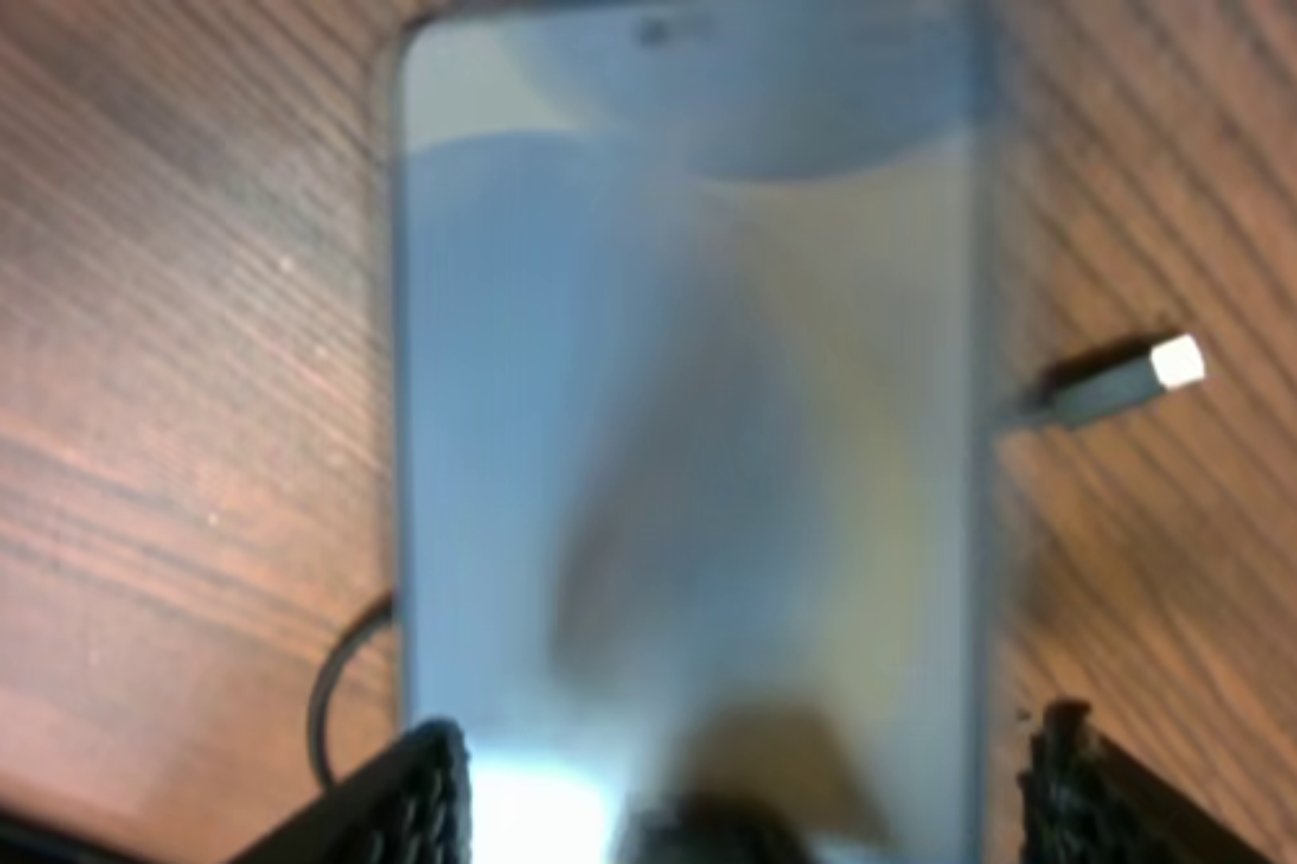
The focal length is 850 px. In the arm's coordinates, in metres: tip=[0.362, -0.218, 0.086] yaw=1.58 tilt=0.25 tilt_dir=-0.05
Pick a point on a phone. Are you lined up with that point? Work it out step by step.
Phone: at (699, 374)
Spot straight below the gripper: (730, 341)
Gap right in the picture ~ -0.007 m
Gap up in the picture ~ -0.008 m
Picture right, in the arm's axes = (cos(yaw), sin(yaw)) = (cos(1.58), sin(1.58)) = (-0.009, 1.000)
Picture up, in the arm's axes = (-sin(yaw), cos(yaw)) = (-1.000, -0.009)
Move = gap right * picture right + gap up * picture up = -0.007 * (-0.009, 1.000) + (-0.008) * (-1.000, -0.009) = (0.008, -0.007) m
New position = tip + move = (0.362, -0.218) + (0.008, -0.007) = (0.370, -0.225) m
Distance to move = sqrt(0.008**2 + (-0.007)**2) = 0.011 m
Lined up (within 0.02 m)? 0.011 < 0.02, so yes
